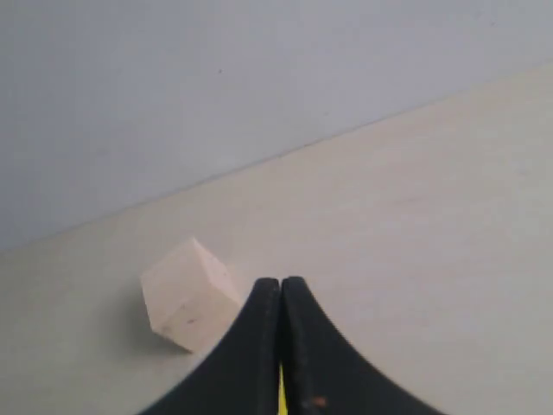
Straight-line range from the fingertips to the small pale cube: 38.6 cm.
